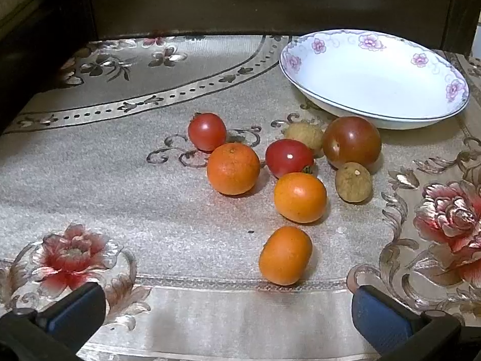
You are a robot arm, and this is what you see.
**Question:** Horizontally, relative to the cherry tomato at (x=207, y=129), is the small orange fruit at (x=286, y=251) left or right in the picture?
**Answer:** right

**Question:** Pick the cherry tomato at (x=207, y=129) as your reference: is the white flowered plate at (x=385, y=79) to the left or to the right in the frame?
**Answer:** right

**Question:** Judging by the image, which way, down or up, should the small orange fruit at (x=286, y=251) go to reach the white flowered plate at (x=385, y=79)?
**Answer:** up

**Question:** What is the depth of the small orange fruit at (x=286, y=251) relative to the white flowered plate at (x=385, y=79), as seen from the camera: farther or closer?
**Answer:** closer

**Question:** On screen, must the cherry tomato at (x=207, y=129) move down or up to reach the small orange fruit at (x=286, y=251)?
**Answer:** down

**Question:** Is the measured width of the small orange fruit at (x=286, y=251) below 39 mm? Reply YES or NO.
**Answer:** YES

